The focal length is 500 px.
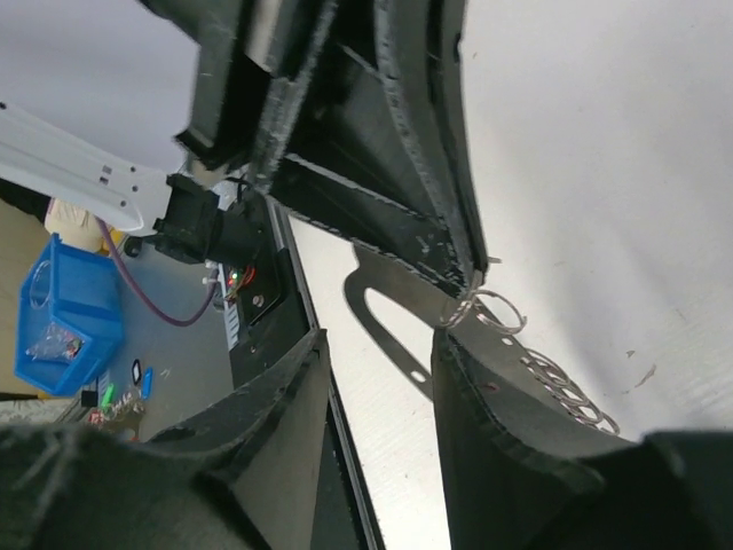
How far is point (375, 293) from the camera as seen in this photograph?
0.459 metres

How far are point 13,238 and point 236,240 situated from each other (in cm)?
282.1

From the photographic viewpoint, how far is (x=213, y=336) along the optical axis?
63.9 centimetres

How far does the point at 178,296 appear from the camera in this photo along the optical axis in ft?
2.424

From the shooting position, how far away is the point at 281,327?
1.777 feet

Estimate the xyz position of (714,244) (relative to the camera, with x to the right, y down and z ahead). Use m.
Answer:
(0.203, -0.018, 0.279)

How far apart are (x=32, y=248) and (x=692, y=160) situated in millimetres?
3267

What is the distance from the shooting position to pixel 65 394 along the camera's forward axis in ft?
2.837

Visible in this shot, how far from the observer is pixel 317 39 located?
0.392 ft

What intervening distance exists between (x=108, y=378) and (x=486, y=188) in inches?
28.49

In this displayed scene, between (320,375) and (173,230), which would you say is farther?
(173,230)

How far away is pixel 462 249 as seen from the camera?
0.159m

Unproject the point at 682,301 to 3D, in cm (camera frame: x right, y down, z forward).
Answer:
(18.6, 1.6, 28.3)

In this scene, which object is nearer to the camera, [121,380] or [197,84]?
[197,84]

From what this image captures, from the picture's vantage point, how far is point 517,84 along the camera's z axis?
41.1 centimetres

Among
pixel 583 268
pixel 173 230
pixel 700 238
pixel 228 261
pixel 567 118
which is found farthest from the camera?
pixel 228 261

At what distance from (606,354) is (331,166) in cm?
23.5

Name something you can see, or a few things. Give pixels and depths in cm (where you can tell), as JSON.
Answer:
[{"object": "keyring", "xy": [467, 306]}, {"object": "blue bin", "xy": [70, 308], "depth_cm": 80.5}]
